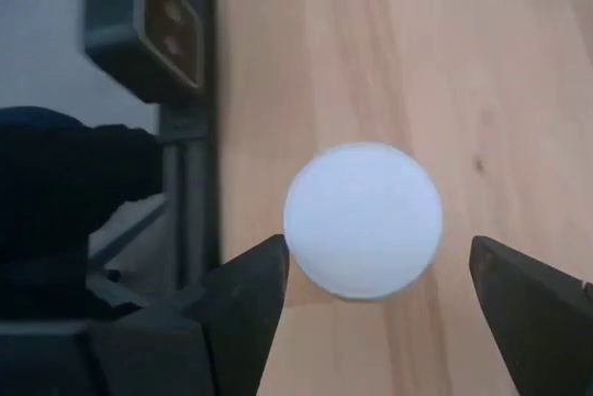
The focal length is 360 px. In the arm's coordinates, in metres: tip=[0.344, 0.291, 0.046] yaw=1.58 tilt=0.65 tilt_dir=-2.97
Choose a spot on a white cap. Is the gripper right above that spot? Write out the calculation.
White cap: at (364, 213)
Going straight down, the gripper lands at: (381, 257)
Gap right in the picture: about -0.005 m
Gap up in the picture: about 0.012 m
Picture right, in the arm's axes = (cos(yaw), sin(yaw)) = (cos(1.58), sin(1.58)) = (-0.009, 1.000)
Picture up, in the arm's axes = (-sin(yaw), cos(yaw)) = (-1.000, -0.009)
Move = gap right * picture right + gap up * picture up = -0.005 * (-0.009, 1.000) + 0.012 * (-1.000, -0.009) = (-0.012, -0.005) m
New position = tip + move = (0.344, 0.291) + (-0.012, -0.005) = (0.332, 0.286) m
Distance to move = sqrt((-0.012)^2 + (-0.005)^2) = 0.013 m
Lined up (within 0.02 m)? 0.013 < 0.02, so yes
